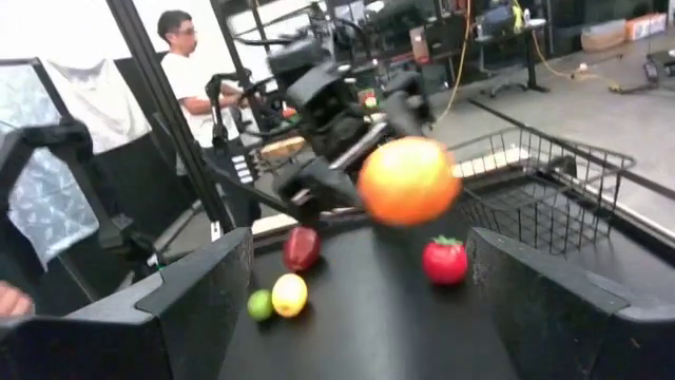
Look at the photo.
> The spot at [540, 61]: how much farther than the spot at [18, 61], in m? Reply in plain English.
Relative to the camera, the spot at [540, 61] is deeper than the spot at [18, 61] by 2.03 m.
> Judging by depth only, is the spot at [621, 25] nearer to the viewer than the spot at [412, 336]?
no
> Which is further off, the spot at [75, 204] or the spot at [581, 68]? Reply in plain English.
When the spot at [75, 204] and the spot at [581, 68] are compared by camera distance, the farther is the spot at [581, 68].
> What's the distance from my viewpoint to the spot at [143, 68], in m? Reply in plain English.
The distance between the lens and the spot at [143, 68] is 0.68 m.
